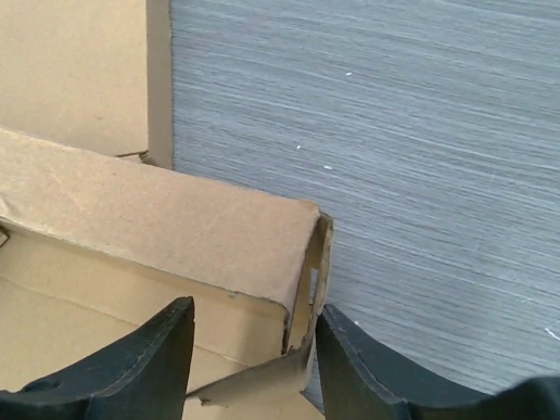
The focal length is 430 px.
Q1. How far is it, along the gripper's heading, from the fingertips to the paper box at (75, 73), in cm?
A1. 16.0 cm.

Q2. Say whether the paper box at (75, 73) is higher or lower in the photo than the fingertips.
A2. Higher.

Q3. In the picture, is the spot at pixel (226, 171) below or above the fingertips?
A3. Above.

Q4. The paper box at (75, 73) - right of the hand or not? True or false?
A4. False.

